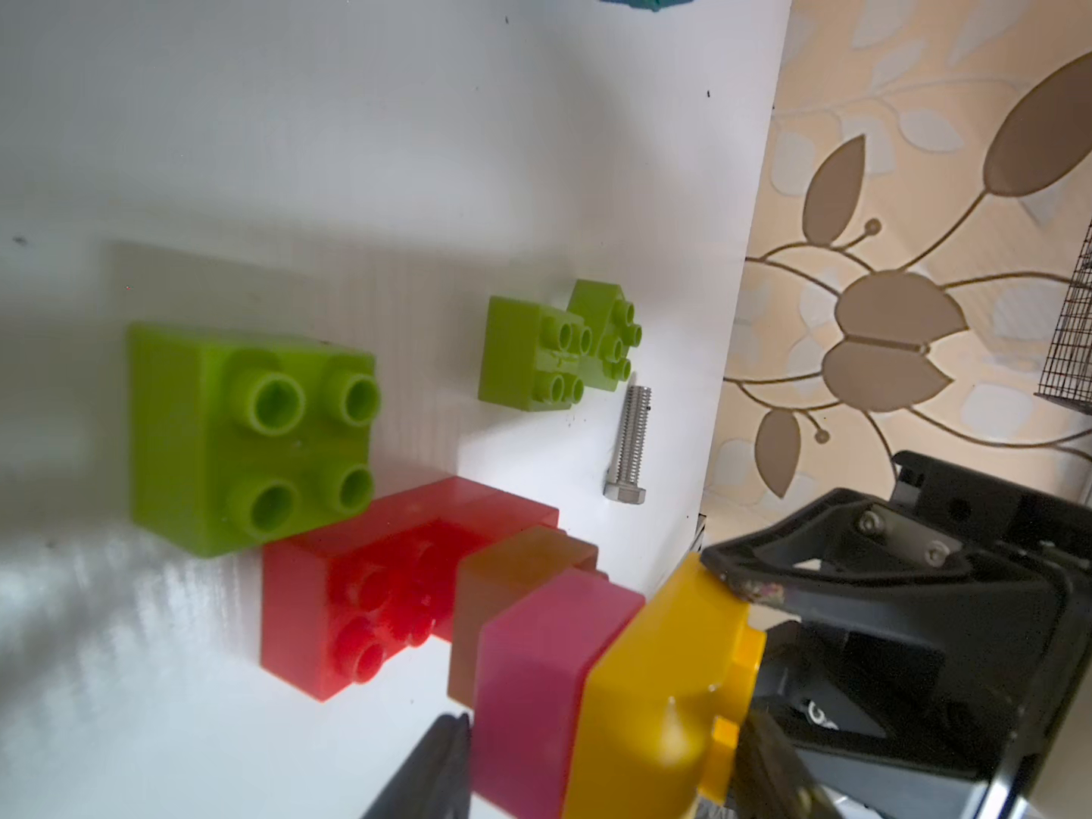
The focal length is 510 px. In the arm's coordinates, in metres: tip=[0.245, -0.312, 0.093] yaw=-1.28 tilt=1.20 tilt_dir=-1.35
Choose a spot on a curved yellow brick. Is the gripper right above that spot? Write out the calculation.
Curved yellow brick: at (657, 708)
Spot straight below the gripper: (383, 652)
Offset right in the image ≈ -0.003 m
Offset up in the image ≈ 0.020 m (measured in the arm's xy plane; from this camera angle, the point appears below the landing spot)
Image right, in the arm's axes = (cos(yaw), sin(yaw)) = (cos(-1.28), sin(-1.28)) = (0.287, -0.958)
Image up, in the arm's axes = (-sin(yaw), cos(yaw)) = (0.958, 0.287)
Move = offset right * image right + offset up * image up = -0.003 * (0.287, -0.958) + 0.020 * (0.958, 0.287) = (0.018, 0.009) m
New position = tip + move = (0.245, -0.312) + (0.018, 0.009) = (0.263, -0.303) m
Distance to move = sqrt(0.018^2 + 0.009^2) = 0.02012 m
Lined up (within 0.02 m)? 0.02012 >= 0.02, so no
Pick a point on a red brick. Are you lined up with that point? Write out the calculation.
Red brick: at (343, 606)
Spot straight below the gripper: (383, 652)
Offset right in the image ≈ -0.003 m
Offset up in the image ≈ 0.015 m
Image right, in the arm's axes = (cos(yaw), sin(yaw)) = (cos(-1.28), sin(-1.28)) = (0.287, -0.958)
Image up, in the arm's axes = (-sin(yaw), cos(yaw)) = (0.958, 0.287)
Move = offset right * image right + offset up * image up = -0.003 * (0.287, -0.958) + 0.015 * (0.958, 0.287) = (0.014, 0.007) m
New position = tip + move = (0.245, -0.312) + (0.014, 0.007) = (0.259, -0.305) m
Distance to move = sqrt(0.014^2 + 0.007^2) = 0.016 m
Lined up (within 0.02 m)? 0.016 < 0.02, so yes
